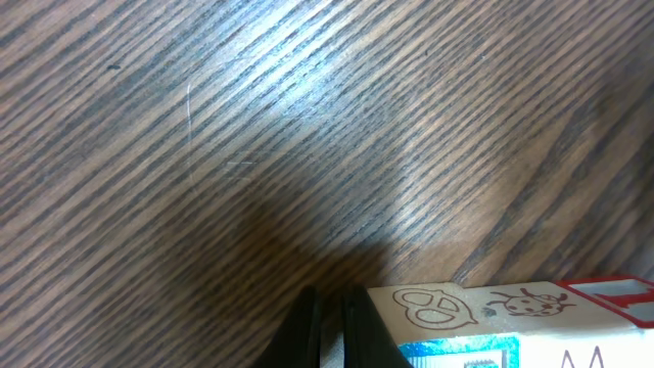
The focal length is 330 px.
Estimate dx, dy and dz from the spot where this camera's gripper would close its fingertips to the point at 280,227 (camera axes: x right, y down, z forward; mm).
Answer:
(-13, -22, -1)

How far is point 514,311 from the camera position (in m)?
0.084

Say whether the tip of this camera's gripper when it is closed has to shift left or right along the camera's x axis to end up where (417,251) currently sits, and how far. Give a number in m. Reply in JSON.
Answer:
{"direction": "right", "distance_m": 0.028}

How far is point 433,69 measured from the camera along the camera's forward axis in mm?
96

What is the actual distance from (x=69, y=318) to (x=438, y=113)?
0.119 m

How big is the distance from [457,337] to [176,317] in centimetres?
7.5

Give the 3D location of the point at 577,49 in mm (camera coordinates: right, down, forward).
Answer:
(76, -41, 100)

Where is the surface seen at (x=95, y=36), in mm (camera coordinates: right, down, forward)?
(-61, -39, 86)

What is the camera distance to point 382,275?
0.099 meters

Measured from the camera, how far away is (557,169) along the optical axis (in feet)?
0.336

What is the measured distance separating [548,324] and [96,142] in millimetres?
122

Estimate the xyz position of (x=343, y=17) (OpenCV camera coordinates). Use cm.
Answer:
(0.4, -4.6, 9.2)

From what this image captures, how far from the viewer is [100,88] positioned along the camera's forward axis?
0.087 m

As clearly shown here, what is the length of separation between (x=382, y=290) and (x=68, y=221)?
0.291ft

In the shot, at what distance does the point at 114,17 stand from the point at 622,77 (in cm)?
14.9

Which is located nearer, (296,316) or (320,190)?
(296,316)

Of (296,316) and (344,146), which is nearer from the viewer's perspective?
(296,316)

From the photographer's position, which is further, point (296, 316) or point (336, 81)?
point (336, 81)

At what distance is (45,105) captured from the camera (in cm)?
8.6

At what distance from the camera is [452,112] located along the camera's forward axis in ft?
0.319

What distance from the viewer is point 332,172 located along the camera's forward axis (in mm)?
95

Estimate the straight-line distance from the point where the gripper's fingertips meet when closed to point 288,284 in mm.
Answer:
12

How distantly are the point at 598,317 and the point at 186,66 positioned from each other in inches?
4.84

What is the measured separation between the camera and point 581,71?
0.101 metres
